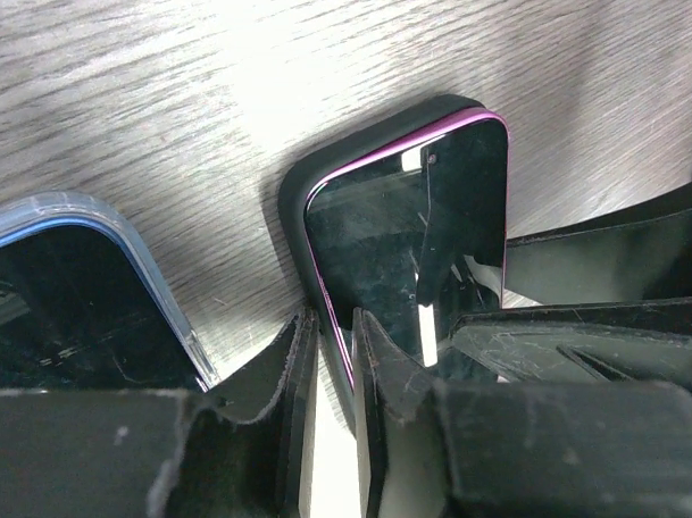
Along the camera's viewing axis, the spot at pixel (x=453, y=275) is 15.9 cm out.
Along the camera's viewing axis, the spot at pixel (x=484, y=177) is 14.3 cm out.
Along the camera's viewing axis, the spot at pixel (x=682, y=253) is 15.6 cm out.
